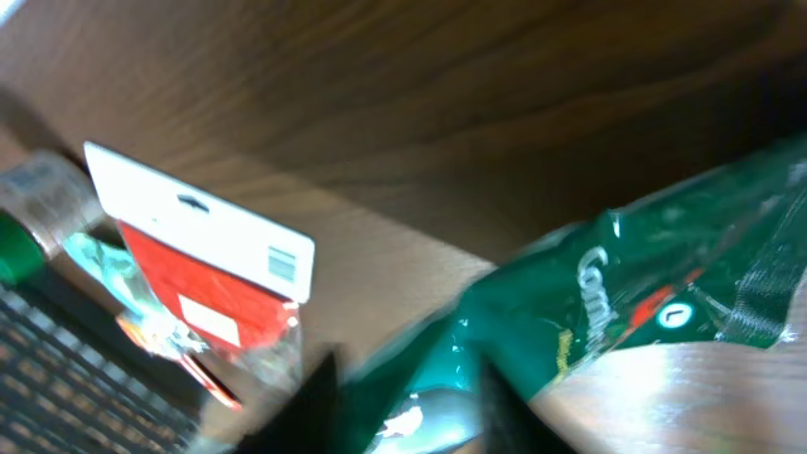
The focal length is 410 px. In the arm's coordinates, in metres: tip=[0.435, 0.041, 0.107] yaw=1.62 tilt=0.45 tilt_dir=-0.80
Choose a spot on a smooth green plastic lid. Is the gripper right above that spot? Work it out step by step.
Smooth green plastic lid: at (20, 252)
Spot straight below the gripper: (493, 138)
Gap right in the picture ≈ -0.310 m
Gap up in the picture ≈ -0.119 m
Picture right, in the arm's axes = (cos(yaw), sin(yaw)) = (cos(1.62), sin(1.62)) = (-0.049, 0.999)
Picture up, in the arm's axes = (-sin(yaw), cos(yaw)) = (-0.999, -0.049)
Move = gap right × picture right + gap up × picture up = -0.310 × (-0.049, 0.999) + (-0.119) × (-0.999, -0.049) = (0.134, -0.304) m
Goal = tip + move = (0.435, 0.041) + (0.134, -0.304) = (0.569, -0.263) m
Distance to move = √(0.134² + (-0.304)²) = 0.332 m
Lined up (within 0.02 m)? 0.332 ≥ 0.02, so no
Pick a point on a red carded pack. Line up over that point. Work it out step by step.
Red carded pack: at (225, 262)
Spot straight below the gripper: (493, 138)
Gap right in the picture ≈ -0.187 m
Gap up in the picture ≈ -0.144 m
Picture right, in the arm's axes = (cos(yaw), sin(yaw)) = (cos(1.62), sin(1.62)) = (-0.049, 0.999)
Picture up, in the arm's axes = (-sin(yaw), cos(yaw)) = (-0.999, -0.049)
Move = gap right × picture right + gap up × picture up = -0.187 × (-0.049, 0.999) + (-0.144) × (-0.999, -0.049) = (0.153, -0.180) m
Goal = tip + move = (0.435, 0.041) + (0.153, -0.180) = (0.588, -0.139) m
Distance to move = √(0.153² + (-0.180)²) = 0.236 m
Lined up already (within 0.02 m)? 0.236 ≥ 0.02, so no
